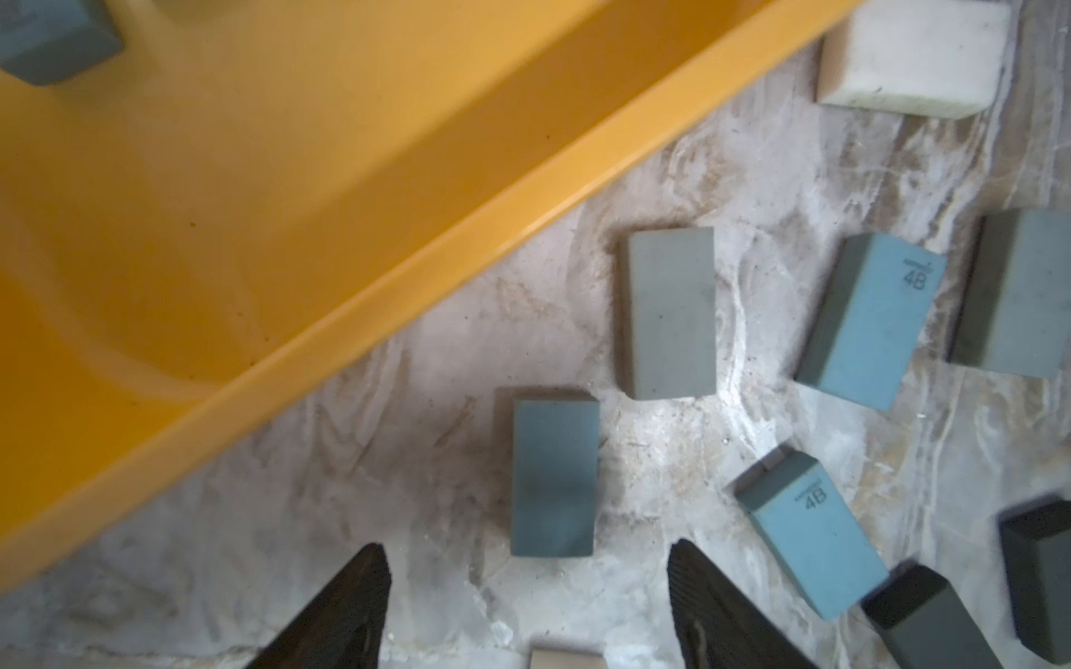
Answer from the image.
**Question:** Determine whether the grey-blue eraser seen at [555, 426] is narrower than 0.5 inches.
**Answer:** No.

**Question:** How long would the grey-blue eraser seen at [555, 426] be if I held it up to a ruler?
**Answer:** 1.7 inches.

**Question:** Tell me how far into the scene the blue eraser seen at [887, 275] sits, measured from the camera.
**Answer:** 4.1 inches.

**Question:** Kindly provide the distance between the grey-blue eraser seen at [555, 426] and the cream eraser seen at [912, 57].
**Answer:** 5.2 inches.

